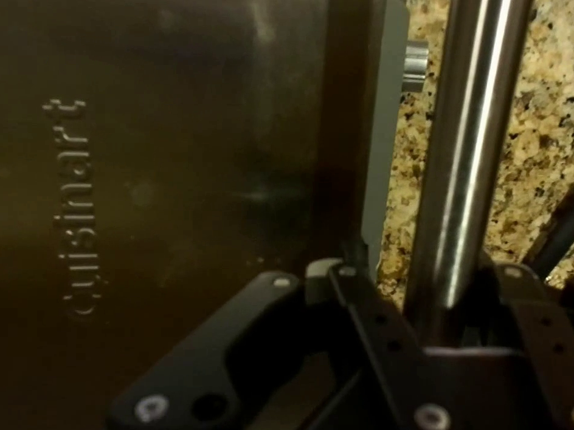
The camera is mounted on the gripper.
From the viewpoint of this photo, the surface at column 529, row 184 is thirteen inches away.
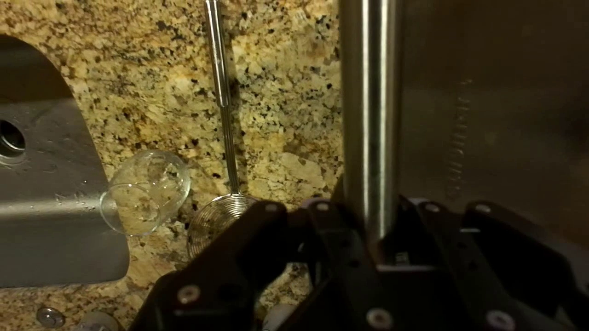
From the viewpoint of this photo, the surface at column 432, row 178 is eighteen inches away.
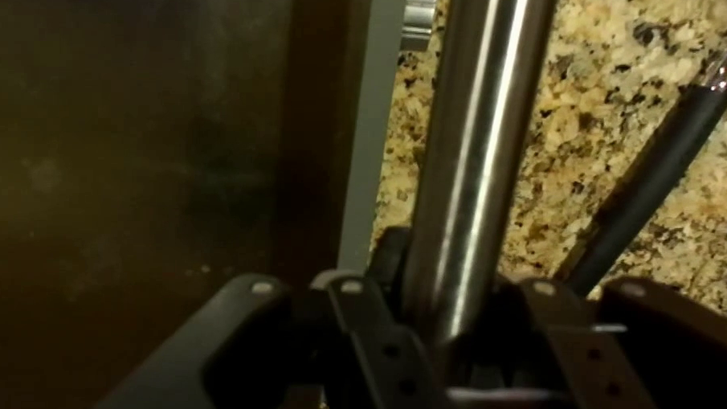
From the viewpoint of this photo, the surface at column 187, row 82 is six inches away.
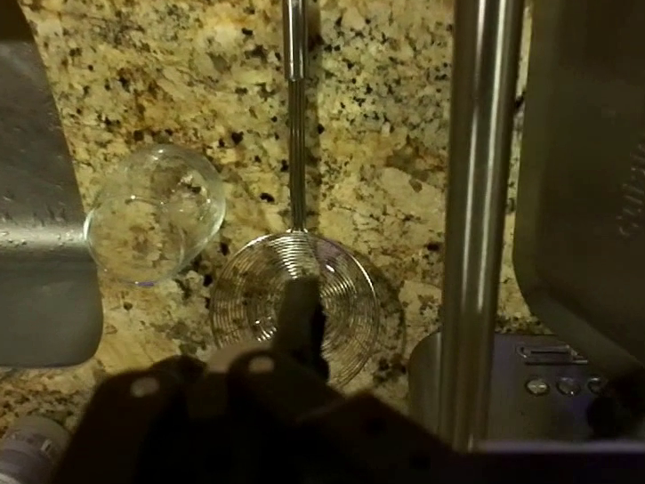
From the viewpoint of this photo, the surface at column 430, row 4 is eighteen inches away.
